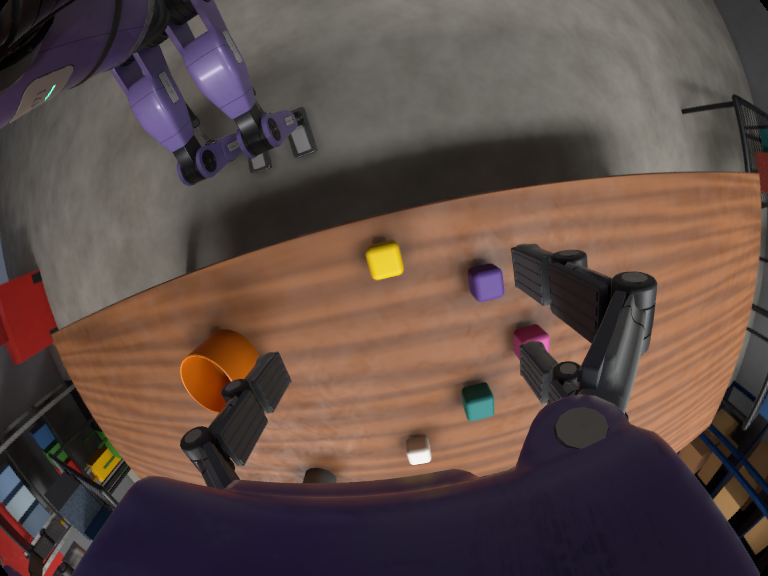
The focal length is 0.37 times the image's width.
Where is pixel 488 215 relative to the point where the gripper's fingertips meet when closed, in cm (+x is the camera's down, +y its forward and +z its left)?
(-12.3, 20.0, -12.8)

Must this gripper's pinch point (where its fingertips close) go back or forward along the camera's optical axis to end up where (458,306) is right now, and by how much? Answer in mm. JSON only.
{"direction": "forward", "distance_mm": 237}

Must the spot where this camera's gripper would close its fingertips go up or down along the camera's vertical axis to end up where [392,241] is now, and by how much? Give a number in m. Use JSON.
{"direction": "up", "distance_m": 0.085}

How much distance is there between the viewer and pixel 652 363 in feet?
1.345

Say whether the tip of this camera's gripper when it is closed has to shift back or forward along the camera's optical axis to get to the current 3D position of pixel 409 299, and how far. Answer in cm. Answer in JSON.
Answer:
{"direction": "forward", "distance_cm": 23.6}

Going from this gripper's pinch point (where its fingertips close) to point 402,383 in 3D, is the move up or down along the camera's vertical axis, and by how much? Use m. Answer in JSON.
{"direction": "down", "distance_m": 0.117}

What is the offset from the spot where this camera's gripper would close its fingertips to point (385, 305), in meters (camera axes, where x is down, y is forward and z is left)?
(-0.006, 0.240, 0.005)

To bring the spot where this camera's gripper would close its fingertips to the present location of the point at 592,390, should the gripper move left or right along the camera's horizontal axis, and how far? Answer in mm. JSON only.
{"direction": "right", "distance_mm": 30}

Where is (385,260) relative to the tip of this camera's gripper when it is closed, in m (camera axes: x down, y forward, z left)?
(-0.061, 0.181, 0.005)

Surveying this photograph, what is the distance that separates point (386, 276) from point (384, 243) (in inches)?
1.53

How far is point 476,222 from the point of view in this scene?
0.347 metres

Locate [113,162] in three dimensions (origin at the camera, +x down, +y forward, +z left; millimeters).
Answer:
(-735, 1013, 1584)

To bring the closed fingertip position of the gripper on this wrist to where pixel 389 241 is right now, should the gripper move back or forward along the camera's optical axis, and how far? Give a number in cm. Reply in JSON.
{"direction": "forward", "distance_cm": 19.5}

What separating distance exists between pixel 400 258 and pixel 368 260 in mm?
37

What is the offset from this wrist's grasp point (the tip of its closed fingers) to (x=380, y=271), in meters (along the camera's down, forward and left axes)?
(-0.049, 0.185, 0.011)

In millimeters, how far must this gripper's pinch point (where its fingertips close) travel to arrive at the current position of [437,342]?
268

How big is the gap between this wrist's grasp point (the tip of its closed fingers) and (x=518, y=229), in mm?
288

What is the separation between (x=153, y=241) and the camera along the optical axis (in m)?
1.152

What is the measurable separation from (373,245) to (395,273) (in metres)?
0.044

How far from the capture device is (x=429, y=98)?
95.6 centimetres
